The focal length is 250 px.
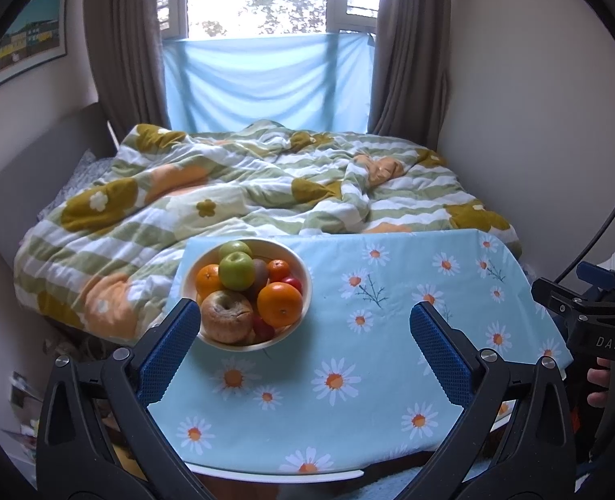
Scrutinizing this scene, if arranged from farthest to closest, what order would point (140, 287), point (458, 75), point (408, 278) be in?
1. point (458, 75)
2. point (140, 287)
3. point (408, 278)

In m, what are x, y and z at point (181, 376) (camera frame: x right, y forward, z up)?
(-0.174, 0.283, -0.179)

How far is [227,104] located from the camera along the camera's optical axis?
1312 millimetres

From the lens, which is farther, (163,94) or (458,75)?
(163,94)

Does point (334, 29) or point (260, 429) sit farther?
point (334, 29)

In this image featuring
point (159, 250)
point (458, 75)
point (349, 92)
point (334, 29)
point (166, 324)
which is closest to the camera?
point (166, 324)

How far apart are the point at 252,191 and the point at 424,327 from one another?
0.798 meters

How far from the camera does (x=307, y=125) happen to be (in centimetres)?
146.9

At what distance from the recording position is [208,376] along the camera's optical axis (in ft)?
0.950

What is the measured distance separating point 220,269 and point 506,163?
45.04 inches

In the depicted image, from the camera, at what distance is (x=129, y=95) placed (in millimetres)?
936

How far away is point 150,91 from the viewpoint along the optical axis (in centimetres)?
100.2

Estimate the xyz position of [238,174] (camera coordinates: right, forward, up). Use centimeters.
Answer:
(-27.3, 92.3, 29.4)

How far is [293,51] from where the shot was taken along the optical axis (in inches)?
43.95

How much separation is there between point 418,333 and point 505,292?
447 mm

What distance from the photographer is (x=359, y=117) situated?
146.7 centimetres

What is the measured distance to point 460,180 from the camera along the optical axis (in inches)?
45.16

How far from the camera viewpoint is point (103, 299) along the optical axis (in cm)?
54.0

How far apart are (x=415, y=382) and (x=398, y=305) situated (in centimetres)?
13.0

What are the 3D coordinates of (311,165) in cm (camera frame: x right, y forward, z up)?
(1.8, 103.8, 36.7)

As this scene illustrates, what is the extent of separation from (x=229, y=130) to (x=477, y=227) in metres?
1.484

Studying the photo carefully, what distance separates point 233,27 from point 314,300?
1556 millimetres

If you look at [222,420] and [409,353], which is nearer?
[222,420]
